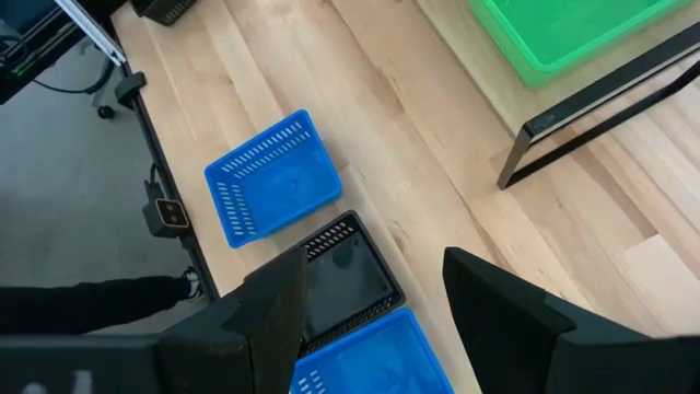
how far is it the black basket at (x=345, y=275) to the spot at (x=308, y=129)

18.8 centimetres.

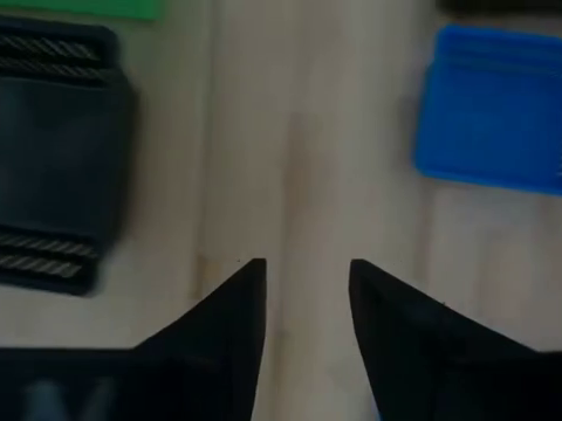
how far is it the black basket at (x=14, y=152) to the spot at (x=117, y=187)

10.0 centimetres.

